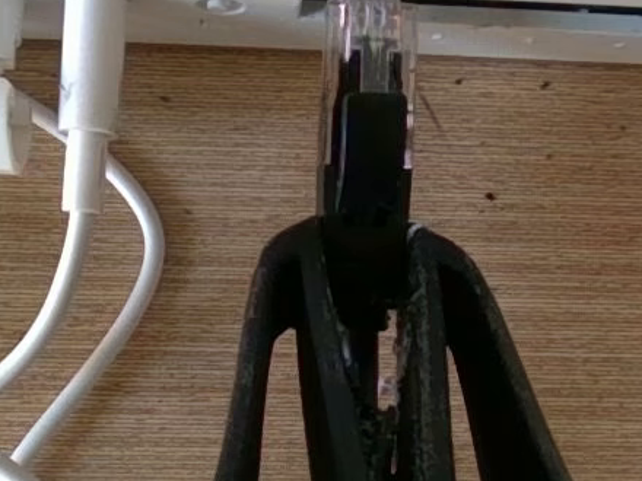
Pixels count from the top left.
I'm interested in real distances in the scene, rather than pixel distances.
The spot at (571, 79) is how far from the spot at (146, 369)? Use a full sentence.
Between the spot at (146, 369) and the spot at (571, 79), the distance is 89 millimetres.

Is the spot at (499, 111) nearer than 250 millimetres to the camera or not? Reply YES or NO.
YES

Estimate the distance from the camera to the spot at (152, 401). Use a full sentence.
The z-distance from the camera to the spot at (152, 401) is 158 millimetres.

